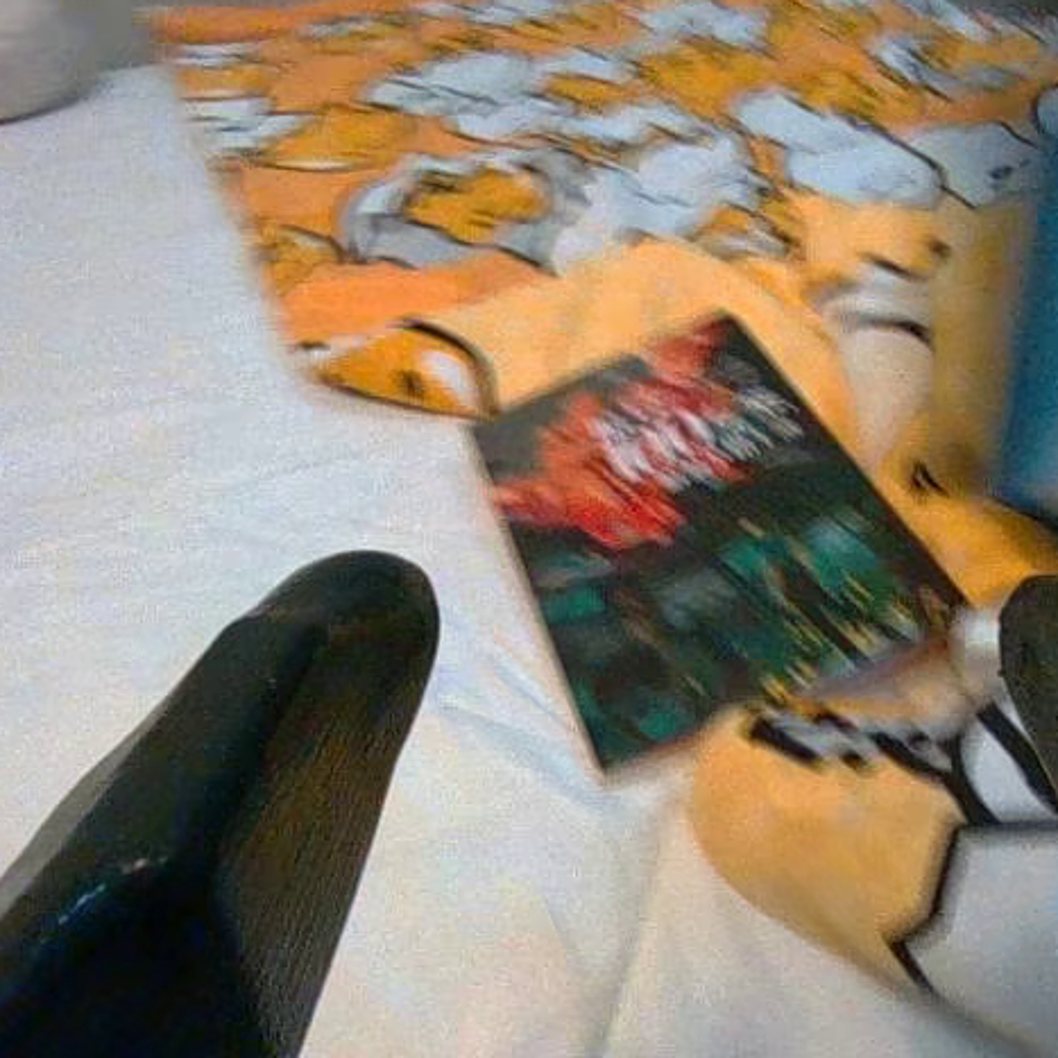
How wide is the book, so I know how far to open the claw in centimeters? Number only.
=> 13.7
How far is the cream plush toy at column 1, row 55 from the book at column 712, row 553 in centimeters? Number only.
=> 91.3
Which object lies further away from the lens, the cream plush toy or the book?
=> cream plush toy
